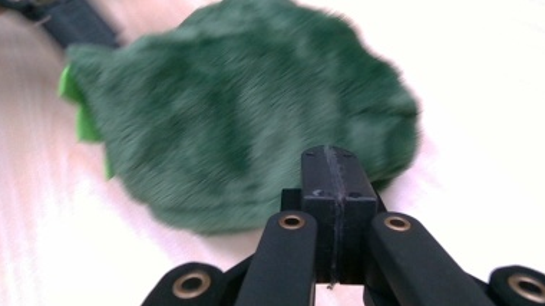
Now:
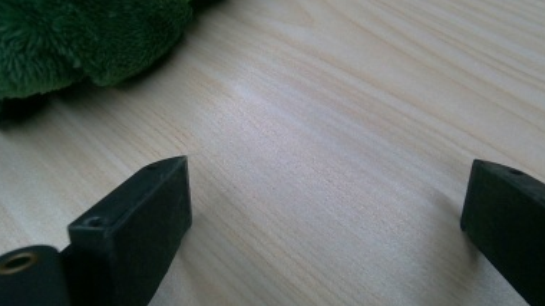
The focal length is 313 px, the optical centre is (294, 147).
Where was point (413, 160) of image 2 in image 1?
hidden
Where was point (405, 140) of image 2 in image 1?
hidden
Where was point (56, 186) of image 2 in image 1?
[237, 255]
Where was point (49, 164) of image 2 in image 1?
[232, 237]
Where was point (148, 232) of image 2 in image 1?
on the gripper
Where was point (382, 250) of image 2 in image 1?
out of view
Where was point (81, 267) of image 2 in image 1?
on the gripper
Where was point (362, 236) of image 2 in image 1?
out of view
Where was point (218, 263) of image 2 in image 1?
out of view
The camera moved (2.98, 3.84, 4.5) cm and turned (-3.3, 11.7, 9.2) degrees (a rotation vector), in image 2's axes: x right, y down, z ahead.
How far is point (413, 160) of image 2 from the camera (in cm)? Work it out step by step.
Match in image 1: hidden, so can't triangulate
Depth by eye ≈ 11.1 cm
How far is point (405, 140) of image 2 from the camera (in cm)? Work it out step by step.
Match in image 1: hidden, so can't triangulate
Depth by eye ≈ 11.5 cm
